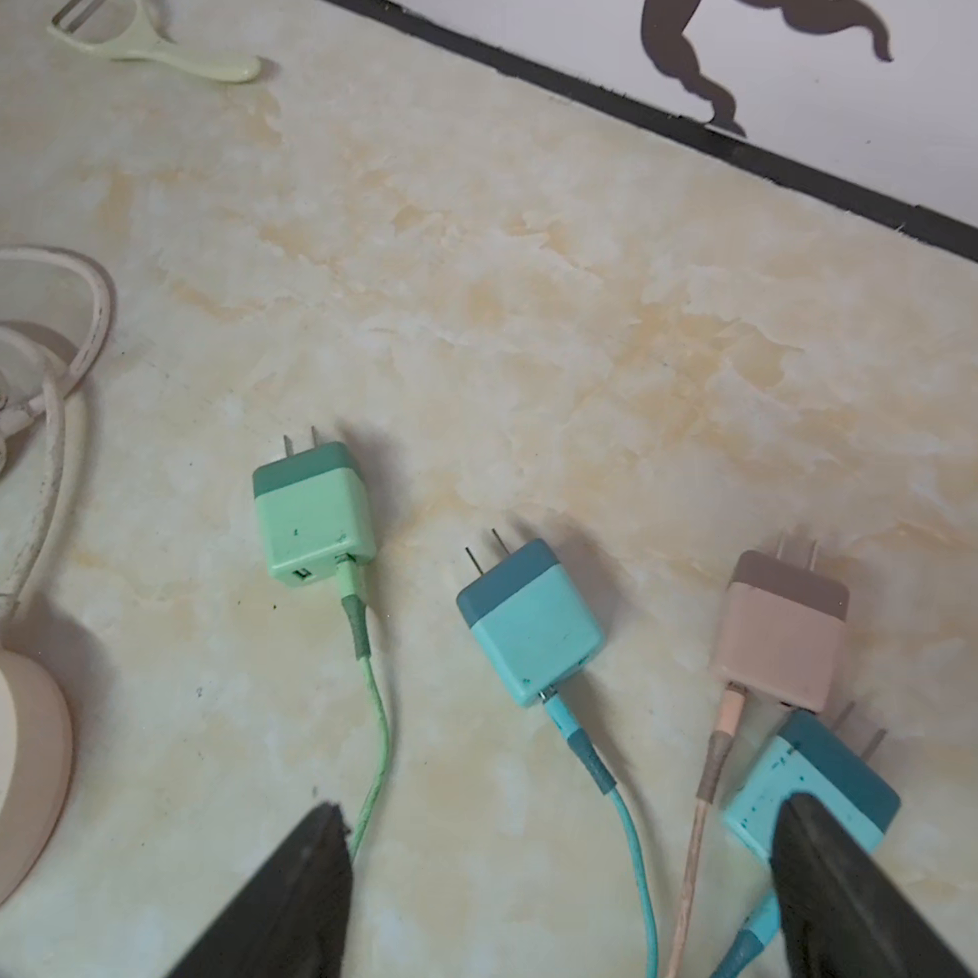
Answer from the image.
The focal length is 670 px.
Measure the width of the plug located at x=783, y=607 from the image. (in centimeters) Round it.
Approx. 4 cm.

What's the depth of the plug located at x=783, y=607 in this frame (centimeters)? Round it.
Approx. 24 cm.

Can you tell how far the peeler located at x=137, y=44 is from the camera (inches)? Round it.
Approx. 17 in.

